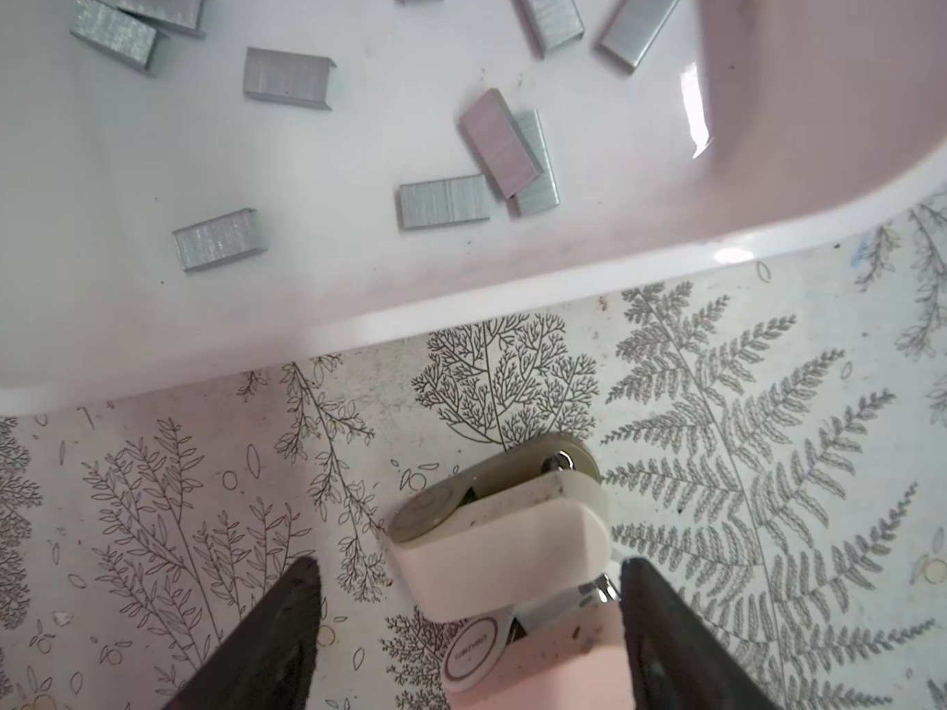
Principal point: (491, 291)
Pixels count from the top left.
Query: Please provide the camera-relative position of the stapler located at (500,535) as an (x, y, z) triple in centimeters, using the convention x forward, y right, z up.
Result: 12.1, 0.7, -5.4
